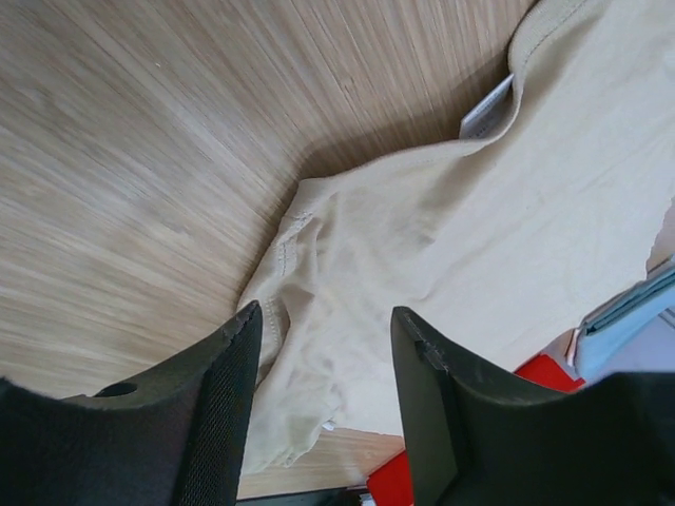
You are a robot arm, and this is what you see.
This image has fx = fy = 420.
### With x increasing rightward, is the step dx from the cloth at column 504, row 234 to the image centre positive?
no

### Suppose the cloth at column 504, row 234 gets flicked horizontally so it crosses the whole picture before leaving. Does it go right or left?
left

